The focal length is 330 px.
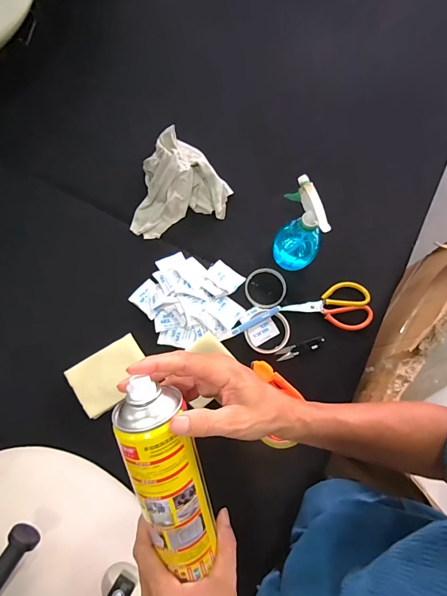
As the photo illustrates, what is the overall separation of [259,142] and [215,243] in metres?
0.247

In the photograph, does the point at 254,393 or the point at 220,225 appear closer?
the point at 254,393

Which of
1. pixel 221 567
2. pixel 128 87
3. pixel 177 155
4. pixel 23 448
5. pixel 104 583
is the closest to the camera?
pixel 221 567

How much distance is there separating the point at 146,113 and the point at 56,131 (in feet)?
0.929

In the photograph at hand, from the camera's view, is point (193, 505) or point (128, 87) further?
point (128, 87)

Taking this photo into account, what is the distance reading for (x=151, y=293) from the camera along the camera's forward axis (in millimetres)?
673

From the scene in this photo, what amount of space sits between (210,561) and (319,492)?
0.293 metres

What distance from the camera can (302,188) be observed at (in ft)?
1.787

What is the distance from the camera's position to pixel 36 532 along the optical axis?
447mm

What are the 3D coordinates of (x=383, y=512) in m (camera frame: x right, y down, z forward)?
(0.189, 0.254, 0.389)

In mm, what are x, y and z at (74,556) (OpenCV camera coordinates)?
(-215, 373, 476)

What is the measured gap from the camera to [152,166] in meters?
0.737

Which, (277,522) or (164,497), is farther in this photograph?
(277,522)

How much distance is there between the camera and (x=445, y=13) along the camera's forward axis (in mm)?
1171

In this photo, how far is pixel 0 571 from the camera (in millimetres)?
410

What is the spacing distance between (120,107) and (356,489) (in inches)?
45.76

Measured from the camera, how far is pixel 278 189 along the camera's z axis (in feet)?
2.393

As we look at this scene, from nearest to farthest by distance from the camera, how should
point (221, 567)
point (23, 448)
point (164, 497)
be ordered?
point (164, 497) < point (221, 567) < point (23, 448)

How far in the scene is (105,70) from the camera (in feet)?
3.206

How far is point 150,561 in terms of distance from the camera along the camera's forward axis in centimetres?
31.5

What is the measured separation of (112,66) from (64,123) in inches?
8.76

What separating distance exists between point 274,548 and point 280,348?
0.344 meters

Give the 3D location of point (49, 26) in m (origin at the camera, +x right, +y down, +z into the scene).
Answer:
(-0.462, -0.720, 0.873)
